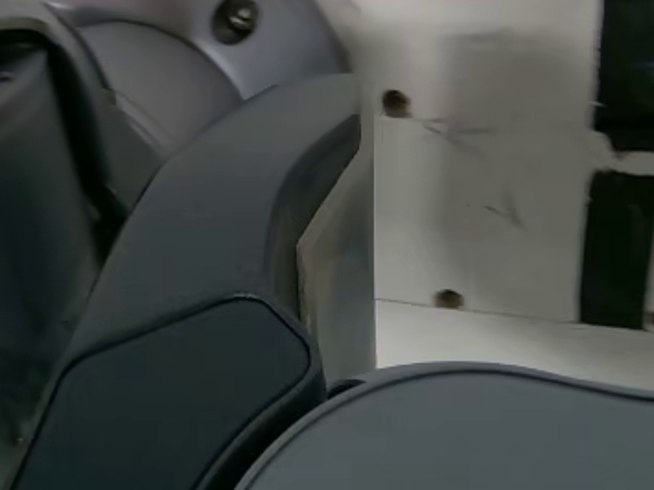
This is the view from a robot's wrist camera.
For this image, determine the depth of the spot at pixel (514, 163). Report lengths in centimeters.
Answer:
19
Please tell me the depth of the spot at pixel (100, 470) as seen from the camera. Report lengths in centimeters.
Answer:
6
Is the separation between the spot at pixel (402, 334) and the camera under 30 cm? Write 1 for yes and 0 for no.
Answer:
1
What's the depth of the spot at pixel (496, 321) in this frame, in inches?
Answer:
9
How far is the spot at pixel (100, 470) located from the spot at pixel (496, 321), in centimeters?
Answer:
18
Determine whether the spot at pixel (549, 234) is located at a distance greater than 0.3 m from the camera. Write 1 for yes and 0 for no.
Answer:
0
